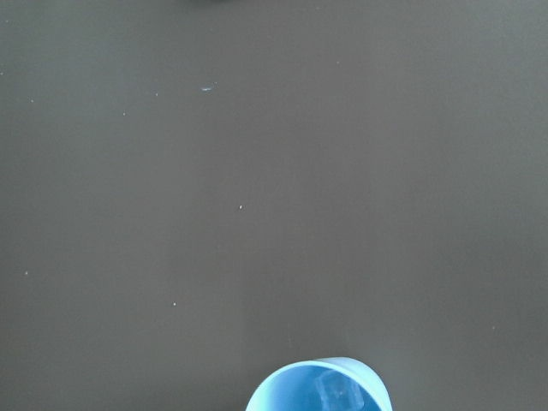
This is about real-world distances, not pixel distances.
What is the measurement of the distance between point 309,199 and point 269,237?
4.2cm

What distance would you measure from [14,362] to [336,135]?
350mm

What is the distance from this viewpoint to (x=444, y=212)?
0.262 m

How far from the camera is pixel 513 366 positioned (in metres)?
0.233

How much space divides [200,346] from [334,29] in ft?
0.881

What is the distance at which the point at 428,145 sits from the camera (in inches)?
10.77

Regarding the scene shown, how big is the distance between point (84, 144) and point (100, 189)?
0.053 m

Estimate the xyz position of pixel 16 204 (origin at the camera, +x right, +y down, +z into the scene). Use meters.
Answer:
(-0.260, 0.000, 0.397)

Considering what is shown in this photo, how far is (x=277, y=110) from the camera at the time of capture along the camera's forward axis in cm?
31.8

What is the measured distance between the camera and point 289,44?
32.6 centimetres

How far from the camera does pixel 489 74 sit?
0.269m

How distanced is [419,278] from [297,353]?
0.097 metres

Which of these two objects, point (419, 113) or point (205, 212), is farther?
point (205, 212)

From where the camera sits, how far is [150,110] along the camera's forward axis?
362 millimetres

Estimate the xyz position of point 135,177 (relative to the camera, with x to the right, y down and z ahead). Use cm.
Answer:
(-12.4, -2.4, 35.3)

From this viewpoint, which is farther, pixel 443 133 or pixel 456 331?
pixel 443 133

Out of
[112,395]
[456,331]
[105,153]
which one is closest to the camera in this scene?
[456,331]

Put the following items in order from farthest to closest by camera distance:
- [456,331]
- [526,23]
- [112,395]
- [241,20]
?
1. [241,20]
2. [112,395]
3. [526,23]
4. [456,331]

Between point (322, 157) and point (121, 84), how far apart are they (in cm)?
21.6

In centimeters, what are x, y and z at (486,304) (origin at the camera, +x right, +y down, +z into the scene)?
(13.0, 6.2, 24.3)

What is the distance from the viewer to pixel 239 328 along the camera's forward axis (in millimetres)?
294

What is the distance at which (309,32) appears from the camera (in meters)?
0.323

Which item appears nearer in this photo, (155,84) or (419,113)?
(419,113)
